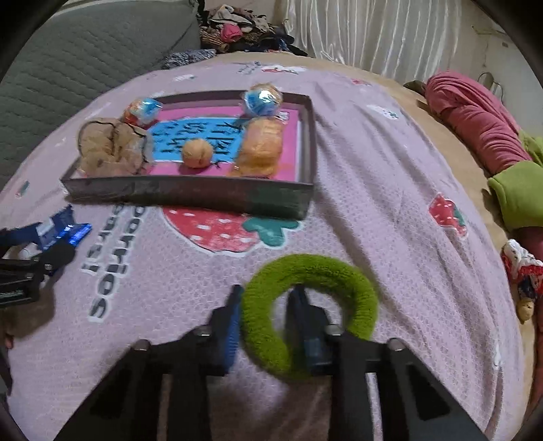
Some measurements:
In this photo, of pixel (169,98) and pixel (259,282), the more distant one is pixel (169,98).
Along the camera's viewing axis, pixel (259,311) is 10.2 cm out.
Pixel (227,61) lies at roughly 73.0 cm from the camera.
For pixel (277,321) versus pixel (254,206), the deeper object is pixel (254,206).
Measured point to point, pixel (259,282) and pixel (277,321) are 2.4 cm apart.
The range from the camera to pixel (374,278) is 12.4 cm.
